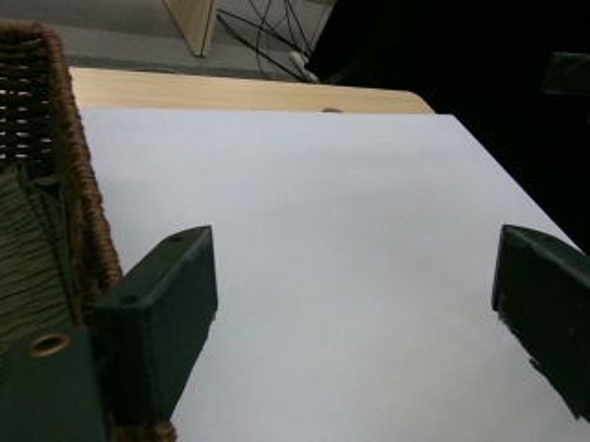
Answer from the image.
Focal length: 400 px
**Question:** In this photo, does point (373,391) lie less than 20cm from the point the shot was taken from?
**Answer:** No.

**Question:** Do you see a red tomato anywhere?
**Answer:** No.

